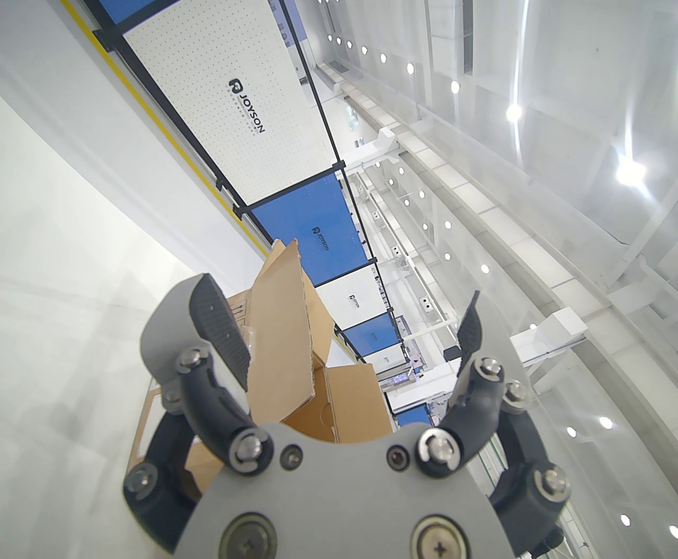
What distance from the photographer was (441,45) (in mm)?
5458

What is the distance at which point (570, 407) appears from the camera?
538.8cm

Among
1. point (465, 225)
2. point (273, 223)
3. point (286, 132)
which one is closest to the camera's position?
point (286, 132)

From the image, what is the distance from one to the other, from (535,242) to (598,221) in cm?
122.3

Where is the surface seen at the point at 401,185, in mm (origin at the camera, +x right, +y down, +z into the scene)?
(1895, -3219, 8542)

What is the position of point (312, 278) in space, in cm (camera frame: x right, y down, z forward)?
(-42.8, -2.3, 332.8)

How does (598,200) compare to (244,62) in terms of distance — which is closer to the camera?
(244,62)

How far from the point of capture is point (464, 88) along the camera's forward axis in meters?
5.73

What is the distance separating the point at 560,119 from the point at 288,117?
5147 millimetres

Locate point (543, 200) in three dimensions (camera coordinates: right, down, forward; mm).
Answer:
(4198, -1682, 5202)

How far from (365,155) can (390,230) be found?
7.849 feet

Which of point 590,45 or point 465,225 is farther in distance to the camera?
point 465,225

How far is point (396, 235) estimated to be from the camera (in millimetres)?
8324

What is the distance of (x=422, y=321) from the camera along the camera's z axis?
7554 mm

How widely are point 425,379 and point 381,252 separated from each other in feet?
12.70

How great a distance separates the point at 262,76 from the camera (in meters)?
1.79

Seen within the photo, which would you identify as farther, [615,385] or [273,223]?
[615,385]

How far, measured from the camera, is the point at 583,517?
5.06 m

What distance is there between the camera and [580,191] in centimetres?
452.8

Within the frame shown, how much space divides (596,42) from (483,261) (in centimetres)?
453.4

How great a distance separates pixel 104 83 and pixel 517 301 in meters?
7.28

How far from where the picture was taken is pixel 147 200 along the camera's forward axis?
1389mm

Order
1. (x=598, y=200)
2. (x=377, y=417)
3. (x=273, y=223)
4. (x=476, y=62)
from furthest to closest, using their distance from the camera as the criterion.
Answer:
(x=476, y=62)
(x=598, y=200)
(x=273, y=223)
(x=377, y=417)
